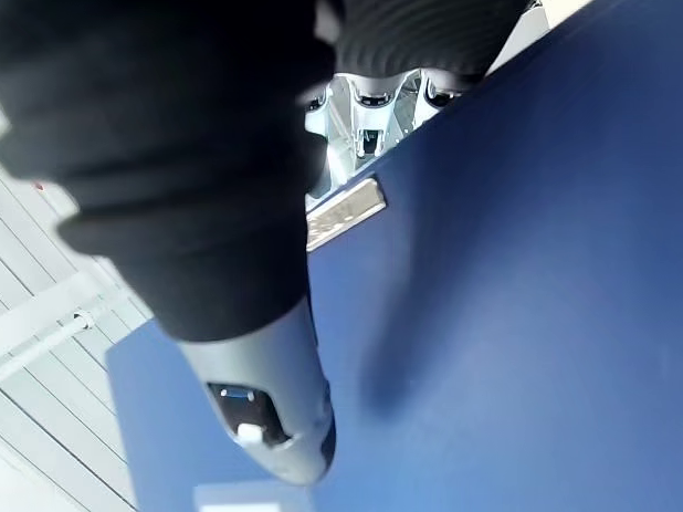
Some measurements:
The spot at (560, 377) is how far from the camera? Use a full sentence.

The picture puts the spot at (560, 377) at a depth of 9.6 centimetres.

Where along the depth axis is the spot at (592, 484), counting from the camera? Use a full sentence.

The depth of the spot at (592, 484) is 9.3 centimetres.

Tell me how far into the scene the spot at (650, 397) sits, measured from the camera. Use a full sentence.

The estimated depth of the spot at (650, 397) from the camera is 9.0 centimetres.

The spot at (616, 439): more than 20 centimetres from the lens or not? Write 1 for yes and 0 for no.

0

